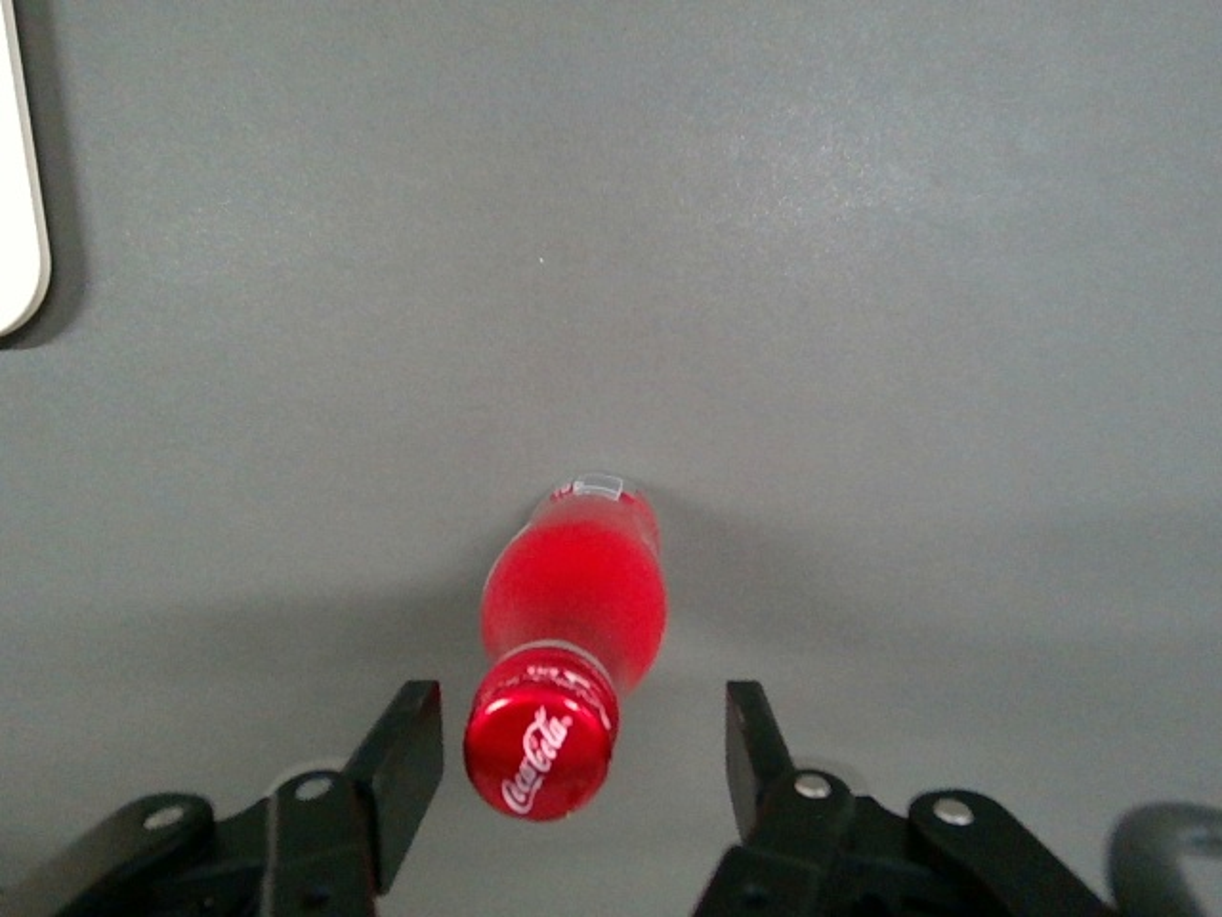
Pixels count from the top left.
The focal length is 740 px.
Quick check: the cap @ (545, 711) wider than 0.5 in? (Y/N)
Y.

